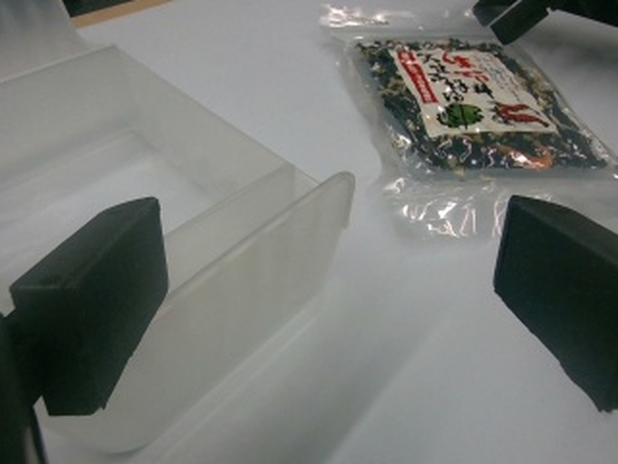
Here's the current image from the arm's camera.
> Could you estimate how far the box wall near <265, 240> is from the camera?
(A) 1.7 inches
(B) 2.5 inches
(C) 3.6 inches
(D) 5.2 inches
D
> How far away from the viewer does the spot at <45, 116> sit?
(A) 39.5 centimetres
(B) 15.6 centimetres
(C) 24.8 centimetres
C
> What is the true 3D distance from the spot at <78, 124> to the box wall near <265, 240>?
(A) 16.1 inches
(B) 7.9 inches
B
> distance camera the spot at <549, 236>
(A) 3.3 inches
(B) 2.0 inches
A
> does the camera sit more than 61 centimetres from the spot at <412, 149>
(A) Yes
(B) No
B
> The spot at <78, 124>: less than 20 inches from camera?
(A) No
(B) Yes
B
